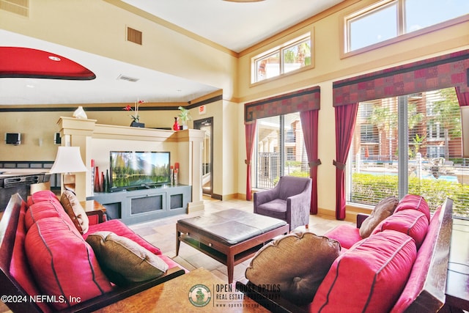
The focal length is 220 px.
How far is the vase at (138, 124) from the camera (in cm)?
441.8
